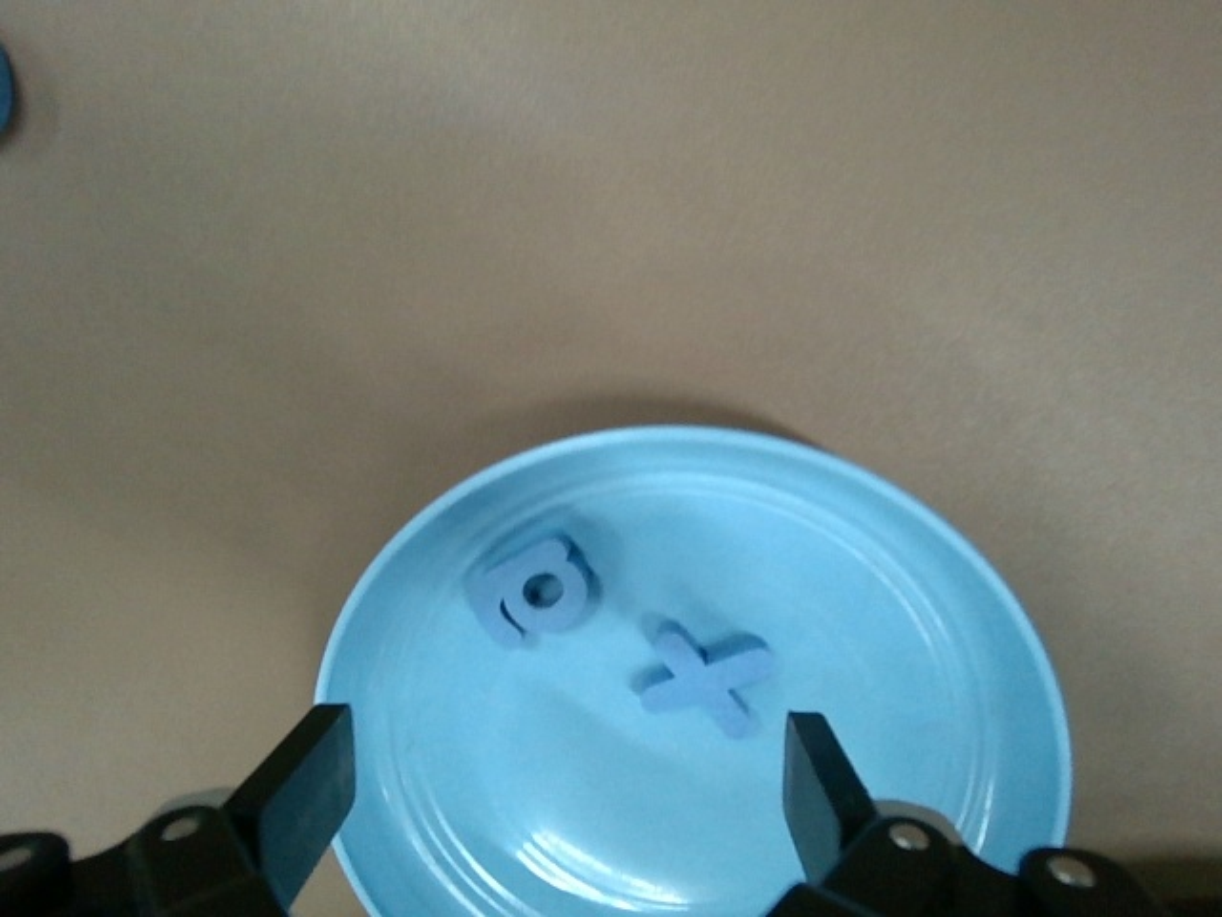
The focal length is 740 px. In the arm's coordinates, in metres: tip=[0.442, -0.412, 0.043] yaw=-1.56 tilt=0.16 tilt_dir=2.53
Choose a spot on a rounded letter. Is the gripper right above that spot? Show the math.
Rounded letter: pixel (533, 589)
Spot straight below the gripper: (596, 650)
Offset right in the image ≈ -0.017 m
Offset up in the image ≈ 0.018 m
Image right, in the arm's axes = (cos(yaw), sin(yaw)) = (cos(-1.56), sin(-1.56)) = (0.011, -1.000)
Image up, in the arm's axes = (-sin(yaw), cos(yaw)) = (1.000, 0.011)
Move = offset right · image right + offset up · image up = -0.017 · (0.011, -1.000) + 0.018 · (1.000, 0.011) = (0.018, 0.017) m
New position = tip + move = (0.442, -0.412) + (0.018, 0.017) = (0.460, -0.395) m
Length of the move = √(0.018² + 0.017²) = 0.025 m
Lined up (within 0.02 m)? 0.025 ≥ 0.02, so no
